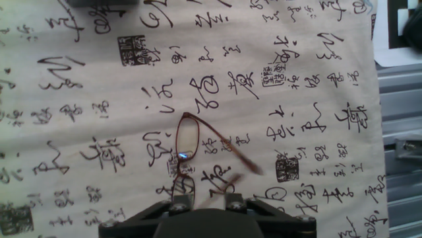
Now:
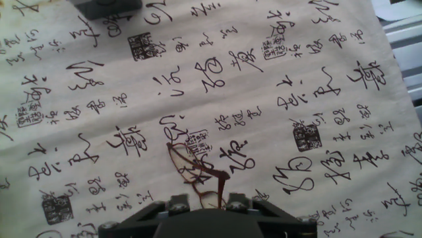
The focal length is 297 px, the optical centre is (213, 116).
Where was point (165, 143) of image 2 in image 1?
[146, 160]
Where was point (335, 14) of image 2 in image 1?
[338, 51]
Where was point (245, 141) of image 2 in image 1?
[229, 167]
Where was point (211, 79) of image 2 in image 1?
[205, 99]
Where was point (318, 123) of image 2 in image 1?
[300, 157]
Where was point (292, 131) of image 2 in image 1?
[275, 162]
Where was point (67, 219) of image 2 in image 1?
[26, 230]
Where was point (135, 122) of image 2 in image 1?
[115, 135]
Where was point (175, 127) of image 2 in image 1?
[159, 145]
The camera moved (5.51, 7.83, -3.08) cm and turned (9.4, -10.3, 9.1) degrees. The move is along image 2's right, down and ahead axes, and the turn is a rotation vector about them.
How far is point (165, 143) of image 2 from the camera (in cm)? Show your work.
Match in image 1: (146, 160)
Lens distortion: small
Corrected for the turn = (146, 160) rotated by (-9.4, 10.3, -9.1) degrees = (211, 216)
Parallax in y = 216 - 143 = 73 px
Pixels from centre = 216 - 116 = 100 px
Depth = (focal length · move down - pixels from centre · move ahead) / parallax = (297 · 7.83 - 100 · (-3.08)) / 73 = (2325.51 - (-308)) / 73 = 2633.51 / 73 = 36.1 cm
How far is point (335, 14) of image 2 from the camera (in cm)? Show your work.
Match in image 1: (338, 51)
Lens distortion: small
Corrected for the turn = (338, 51) rotated by (-9.4, 10.3, -9.1) degrees = (392, 72)
Parallax in y = 72 - 14 = 58 px
Pixels from centre = 72 - 116 = -44 px
Depth = (focal length · move down - pixels from centre · move ahead) / parallax = (297 · 7.83 - (-44) · (-3.08)) / 58 = (2325.51 - 135.52) / 58 = 2189.99 / 58 = 37.8 cm
